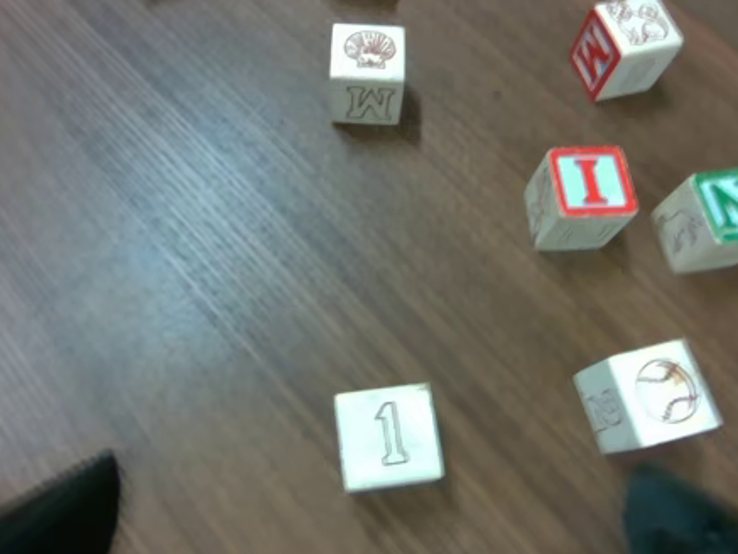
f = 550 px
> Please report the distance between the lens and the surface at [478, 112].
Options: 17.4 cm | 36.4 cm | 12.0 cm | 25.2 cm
25.2 cm
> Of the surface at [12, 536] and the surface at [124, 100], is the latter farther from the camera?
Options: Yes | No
Yes
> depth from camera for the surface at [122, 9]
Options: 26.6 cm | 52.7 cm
26.6 cm
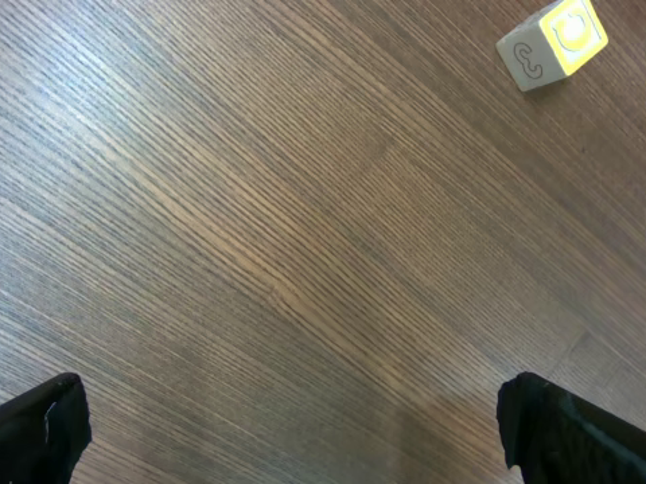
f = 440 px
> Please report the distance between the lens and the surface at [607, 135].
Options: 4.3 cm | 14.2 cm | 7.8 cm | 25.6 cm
25.6 cm
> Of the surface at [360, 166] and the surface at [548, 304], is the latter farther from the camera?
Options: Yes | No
Yes
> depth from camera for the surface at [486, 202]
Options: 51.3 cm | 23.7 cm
23.7 cm
